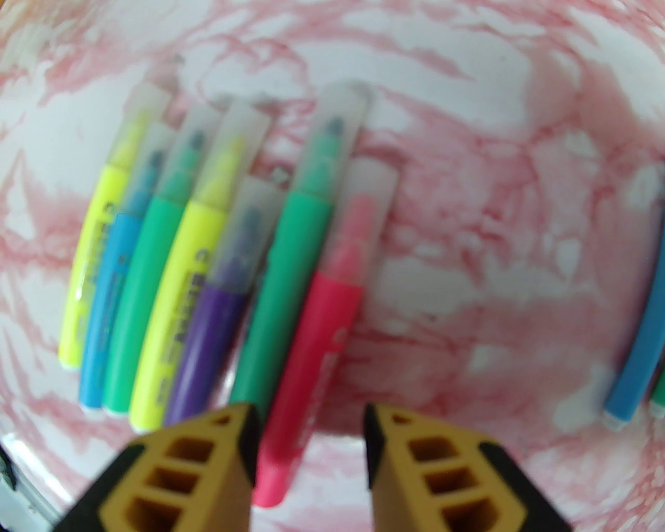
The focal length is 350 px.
Which side of the photo is the blue pen near x=125, y=229 not on, right or left?
(1) right (2) left
Answer: (1)
If this photo were rotated a quarter turn counterclockwise, would the blue pen near x=125, y=229 end up above or below the pink pen near x=338, y=281?
(1) below (2) above
Answer: (1)
After mirroring the image left-to-right, which would appear higher, the green pen near x=343, y=106 or the pink pen near x=338, y=281?
(1) the pink pen (2) the green pen
Answer: (2)
Should a gripper that must stay clear of the yellow pen near x=243, y=130 avoid moving left from the green pen near x=343, y=106, as seen by the camera?
(1) yes (2) no
Answer: (1)
